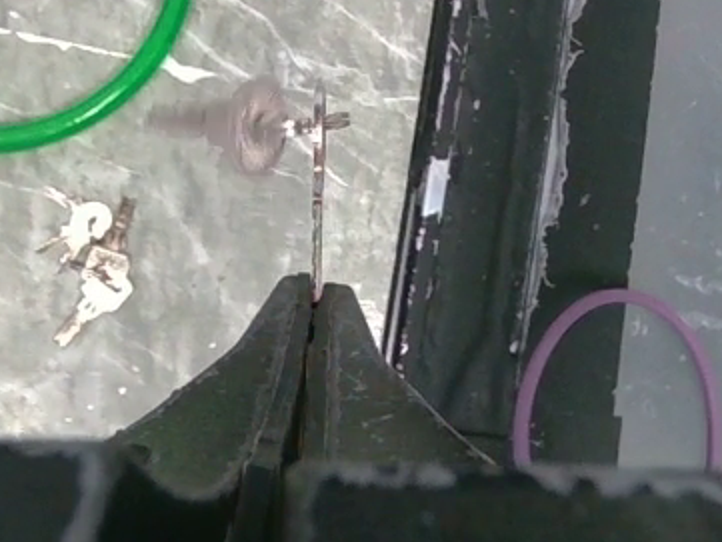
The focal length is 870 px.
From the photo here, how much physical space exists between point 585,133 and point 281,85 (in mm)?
161

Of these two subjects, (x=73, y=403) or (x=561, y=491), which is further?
(x=73, y=403)

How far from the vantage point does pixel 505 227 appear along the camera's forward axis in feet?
1.45

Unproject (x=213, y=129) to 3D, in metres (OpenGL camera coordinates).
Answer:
(-0.069, 0.067, -0.401)

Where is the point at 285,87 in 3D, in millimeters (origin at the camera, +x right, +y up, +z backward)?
(-37, 89, -410)

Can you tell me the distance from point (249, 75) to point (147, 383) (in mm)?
150

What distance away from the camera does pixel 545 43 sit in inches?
17.52

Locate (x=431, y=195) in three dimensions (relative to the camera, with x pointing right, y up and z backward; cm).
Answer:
(3.5, 3.8, -43.1)

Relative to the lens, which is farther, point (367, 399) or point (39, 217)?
point (39, 217)

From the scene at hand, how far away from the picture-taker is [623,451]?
0.46m

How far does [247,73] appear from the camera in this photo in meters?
0.40

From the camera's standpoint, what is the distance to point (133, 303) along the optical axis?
0.39 metres

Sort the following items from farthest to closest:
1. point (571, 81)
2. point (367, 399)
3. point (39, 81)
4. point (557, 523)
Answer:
1. point (571, 81)
2. point (39, 81)
3. point (367, 399)
4. point (557, 523)

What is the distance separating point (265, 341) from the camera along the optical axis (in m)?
0.11

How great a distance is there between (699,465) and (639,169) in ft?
0.53

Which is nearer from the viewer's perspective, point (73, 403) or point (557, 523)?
point (557, 523)

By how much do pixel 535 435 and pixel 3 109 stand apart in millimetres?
298

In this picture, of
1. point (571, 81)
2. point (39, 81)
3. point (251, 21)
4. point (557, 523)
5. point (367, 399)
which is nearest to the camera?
point (557, 523)

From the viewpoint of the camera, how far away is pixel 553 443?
0.45 metres

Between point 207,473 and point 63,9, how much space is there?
35.7cm

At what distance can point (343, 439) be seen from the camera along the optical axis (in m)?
0.08

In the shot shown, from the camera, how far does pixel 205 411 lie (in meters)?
0.09

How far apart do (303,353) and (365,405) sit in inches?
0.72
